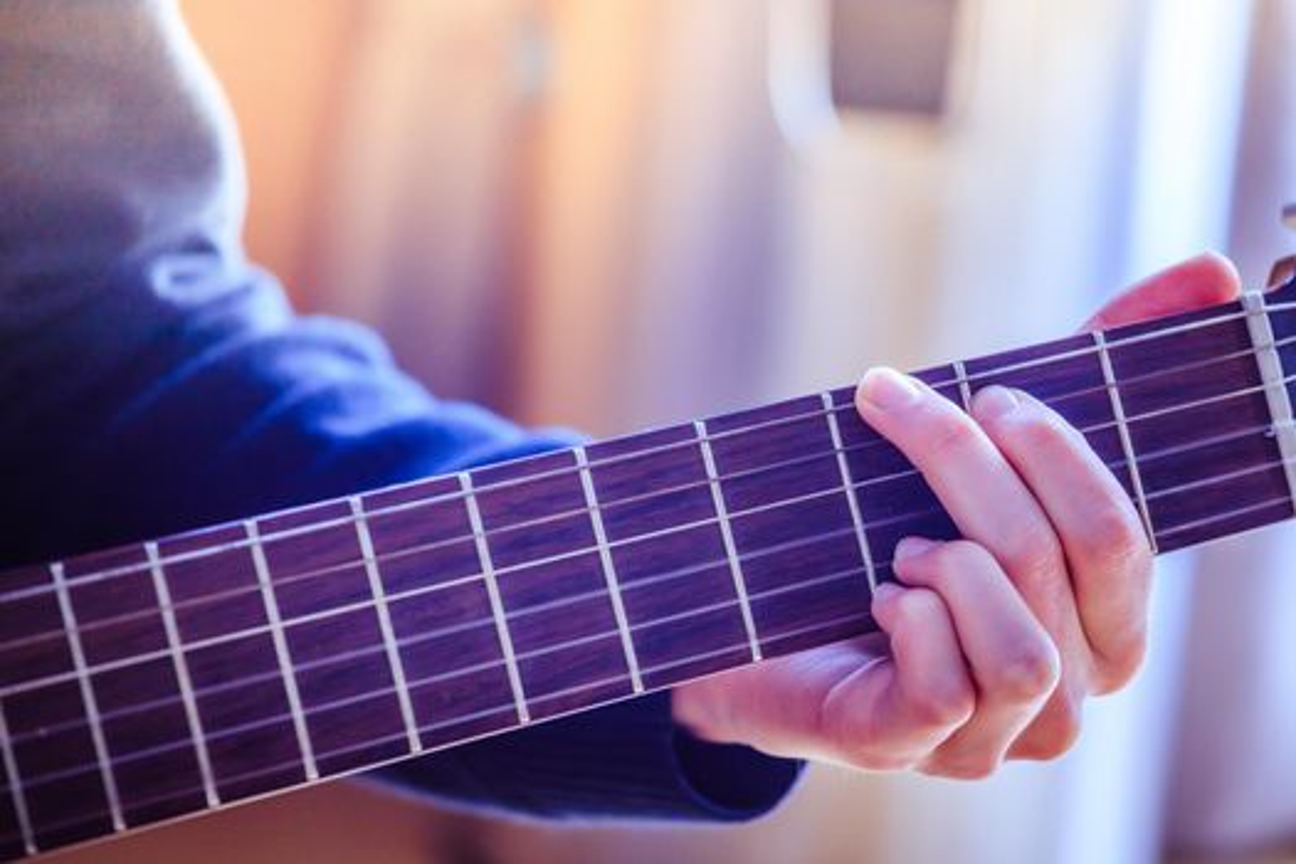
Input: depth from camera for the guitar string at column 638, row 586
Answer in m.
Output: roughly 0.522m
